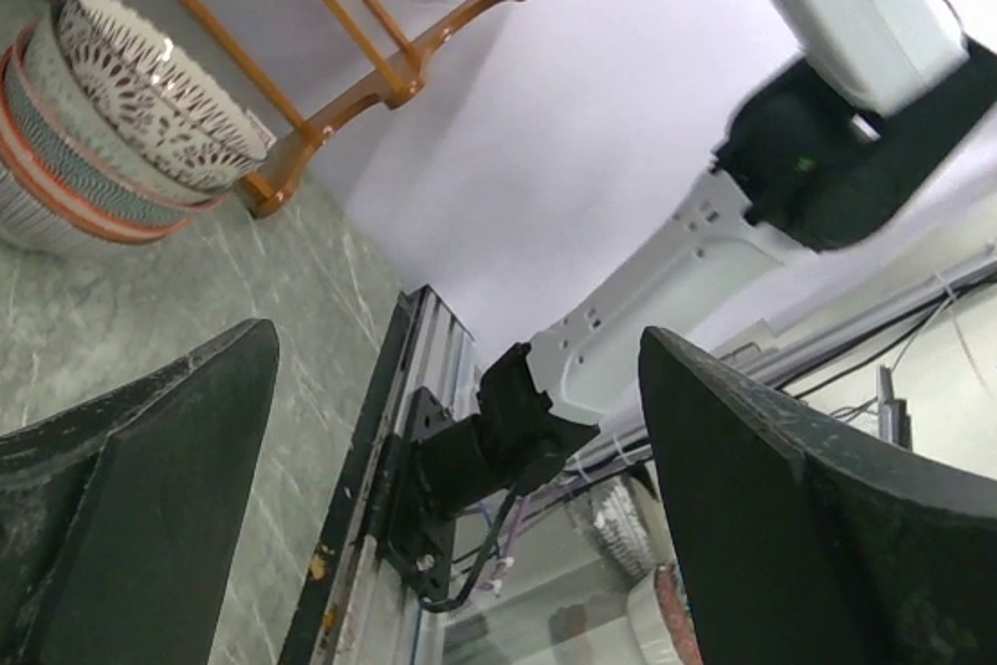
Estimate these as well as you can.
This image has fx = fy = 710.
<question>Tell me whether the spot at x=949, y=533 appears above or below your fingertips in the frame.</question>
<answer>Below</answer>
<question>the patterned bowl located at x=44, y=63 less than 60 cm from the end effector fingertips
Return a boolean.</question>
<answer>True</answer>
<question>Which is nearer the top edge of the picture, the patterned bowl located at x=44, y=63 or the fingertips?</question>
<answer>The patterned bowl located at x=44, y=63</answer>
